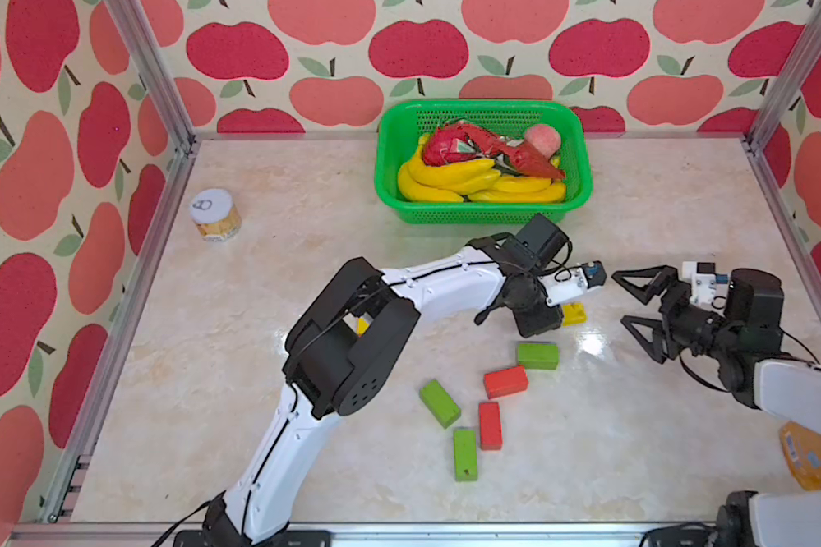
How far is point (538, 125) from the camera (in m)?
1.16
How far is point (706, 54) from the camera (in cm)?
113.2
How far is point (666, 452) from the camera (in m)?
0.85
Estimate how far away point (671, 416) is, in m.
0.88
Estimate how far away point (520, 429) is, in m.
0.87
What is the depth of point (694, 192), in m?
1.15
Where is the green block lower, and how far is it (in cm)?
(465, 455), 82.5 cm
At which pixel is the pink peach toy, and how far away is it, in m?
(546, 137), 1.134 m
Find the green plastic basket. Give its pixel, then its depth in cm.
(400, 123), 115.3 cm
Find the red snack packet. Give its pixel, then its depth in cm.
(449, 143), 110.6 cm
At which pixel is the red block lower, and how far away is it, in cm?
(490, 413), 86.3 cm
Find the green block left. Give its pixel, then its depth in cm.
(435, 397), 87.8 cm
